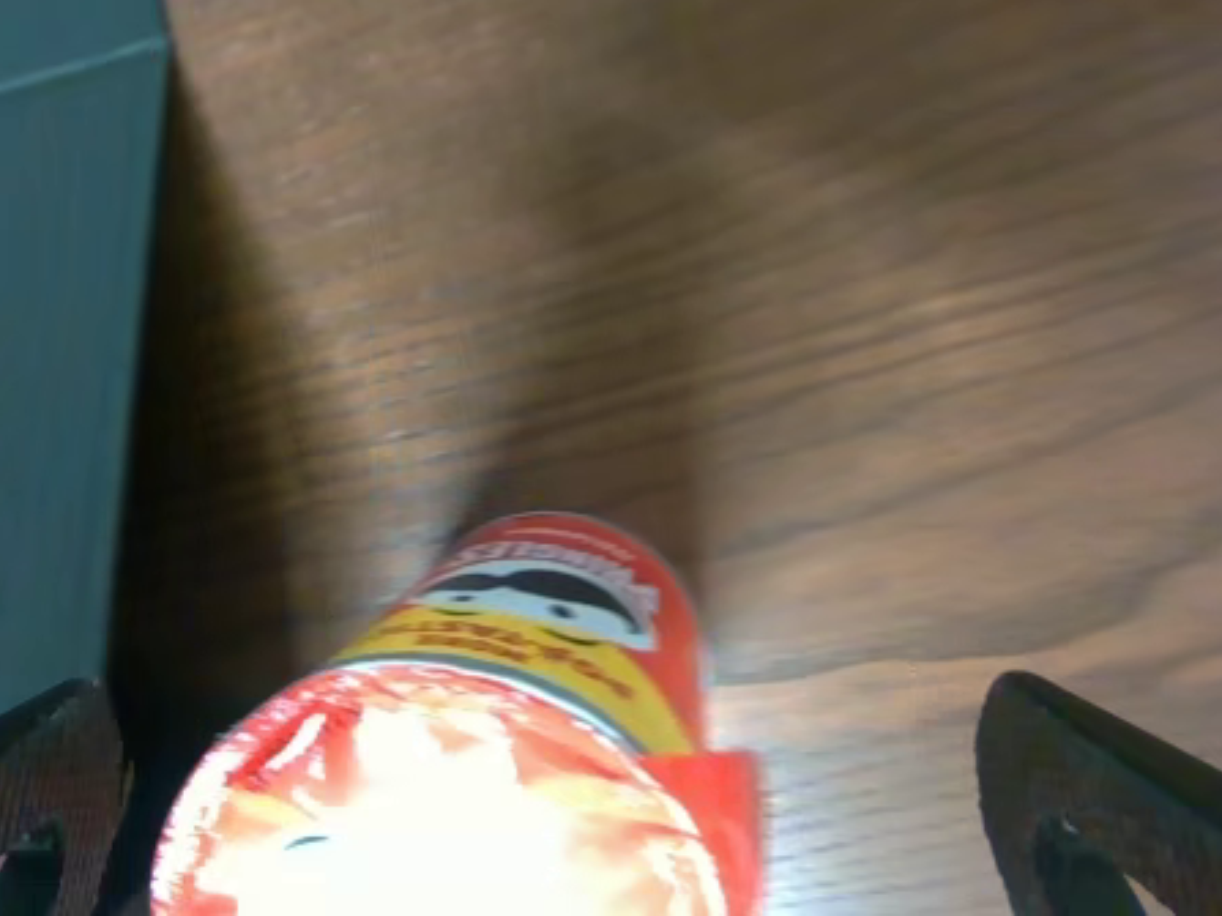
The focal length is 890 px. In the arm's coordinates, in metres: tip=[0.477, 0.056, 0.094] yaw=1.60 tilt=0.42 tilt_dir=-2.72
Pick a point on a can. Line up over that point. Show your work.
Can: at (485, 750)
Where the gripper would land: (541, 728)
Offset right in the image ≈ -0.006 m
Offset up in the image ≈ -0.004 m
Image right, in the arm's axes = (cos(yaw), sin(yaw)) = (cos(1.60), sin(1.60)) = (-0.029, 1.000)
Image up, in the arm's axes = (-sin(yaw), cos(yaw)) = (-1.000, -0.029)
Move = offset right × image right + offset up × image up = -0.006 × (-0.029, 1.000) + (-0.004) × (-1.000, -0.029) = (0.004, -0.006) m
Goal = tip + move = (0.477, 0.056) + (0.004, -0.006) = (0.481, 0.050) m
Distance to move = √(0.004² + (-0.006)²) = 0.007 m
Lined up to begin with (within 0.02 m)? 0.007 < 0.02, so yes
